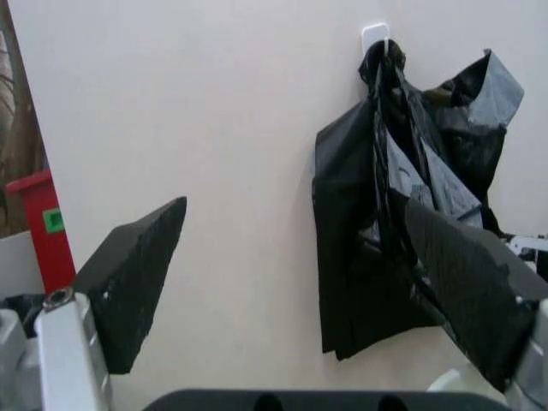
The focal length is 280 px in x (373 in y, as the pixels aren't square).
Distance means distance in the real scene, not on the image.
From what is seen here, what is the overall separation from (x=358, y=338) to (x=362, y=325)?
2.0 cm

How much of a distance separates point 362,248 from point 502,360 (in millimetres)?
428

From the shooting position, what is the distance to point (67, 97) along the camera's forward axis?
461mm

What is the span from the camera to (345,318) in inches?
19.68

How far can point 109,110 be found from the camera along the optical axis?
18.52 inches

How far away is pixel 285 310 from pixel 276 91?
312 millimetres

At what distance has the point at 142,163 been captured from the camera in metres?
0.49

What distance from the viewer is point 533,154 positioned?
1.799 feet

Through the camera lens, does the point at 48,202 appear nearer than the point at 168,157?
No

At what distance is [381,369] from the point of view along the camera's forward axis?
582 mm

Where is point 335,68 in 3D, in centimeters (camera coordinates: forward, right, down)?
(50.1, 11.4, -18.7)

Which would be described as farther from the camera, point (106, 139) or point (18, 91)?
point (18, 91)

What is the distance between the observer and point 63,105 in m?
0.46

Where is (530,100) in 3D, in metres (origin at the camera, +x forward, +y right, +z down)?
(0.536, 0.501, -0.155)

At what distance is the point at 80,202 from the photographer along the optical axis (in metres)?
0.48

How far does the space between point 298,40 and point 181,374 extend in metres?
0.52

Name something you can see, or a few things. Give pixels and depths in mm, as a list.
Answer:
- bag [353, 224]: 485 mm

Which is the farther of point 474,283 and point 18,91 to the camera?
point 18,91
